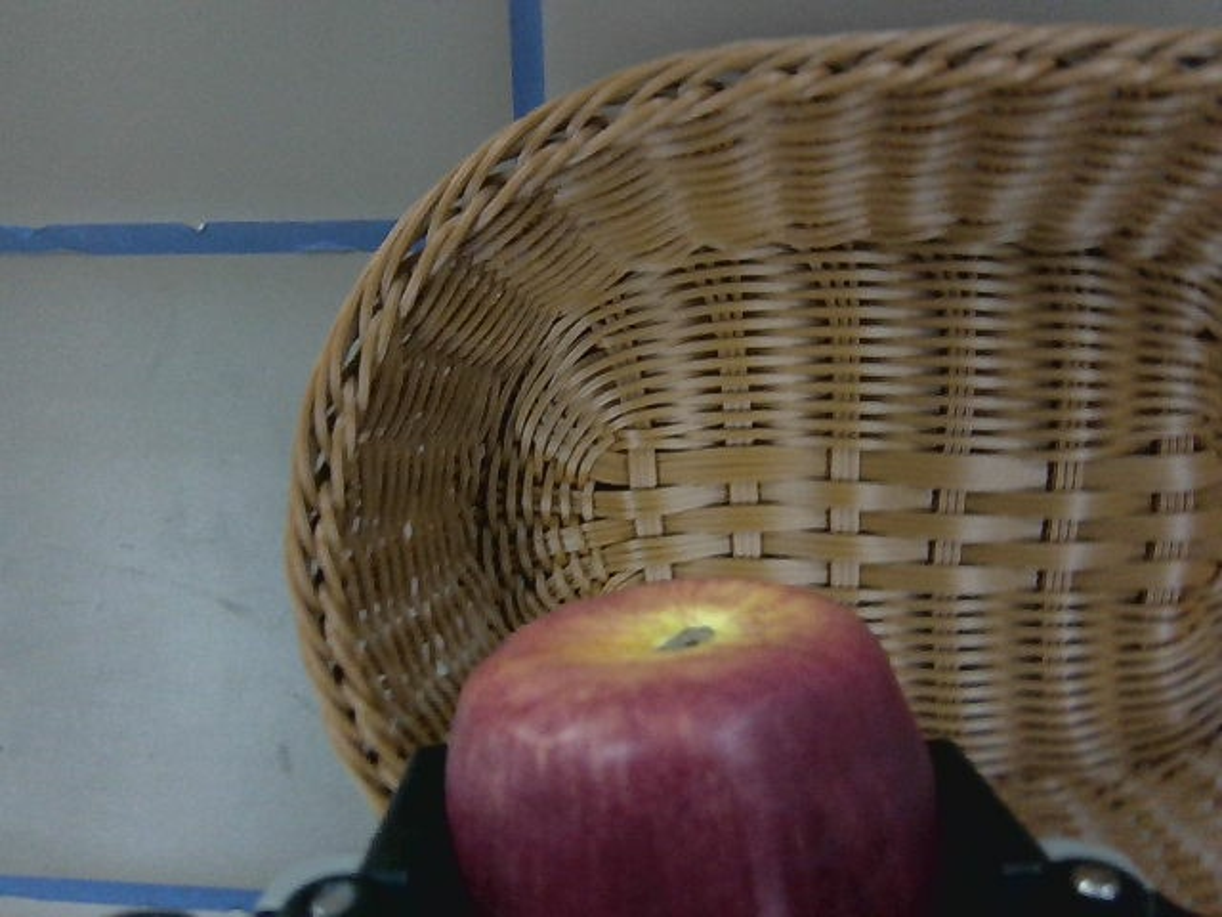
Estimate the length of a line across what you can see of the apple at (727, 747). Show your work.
True span ≈ 7.6 cm
Opposite edges: (449, 747), (927, 747)
Span in pixels = 927 - 449 = 478 px
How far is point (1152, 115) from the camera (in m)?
0.213
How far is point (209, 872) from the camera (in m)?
0.325
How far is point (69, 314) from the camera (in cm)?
29.2
